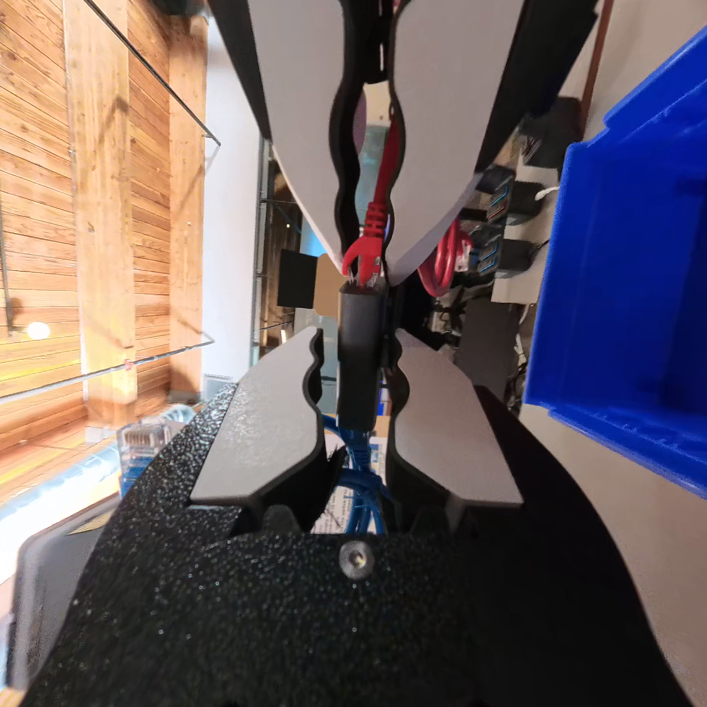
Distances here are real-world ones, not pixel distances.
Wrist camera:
line length pixel x=39, y=0 to pixel x=471, y=529:
154 in
3D dist pixel x=457, y=98 to pixel x=695, y=262:
11 in
farther one between pixel x=457, y=98 and pixel x=691, y=478:
pixel x=691, y=478
